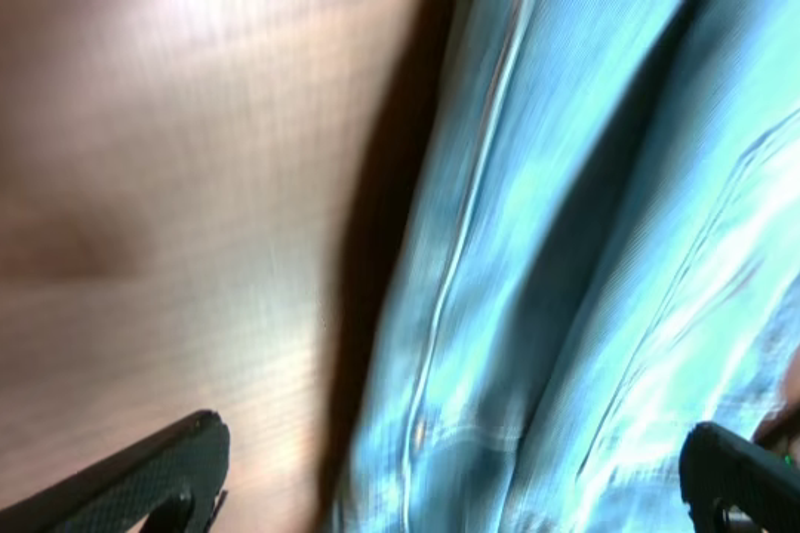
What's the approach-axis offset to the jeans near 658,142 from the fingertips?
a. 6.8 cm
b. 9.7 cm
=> a
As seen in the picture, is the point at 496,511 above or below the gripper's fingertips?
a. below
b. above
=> a
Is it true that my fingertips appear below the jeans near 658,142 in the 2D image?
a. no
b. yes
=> b
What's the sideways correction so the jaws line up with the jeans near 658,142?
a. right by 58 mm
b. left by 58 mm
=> a
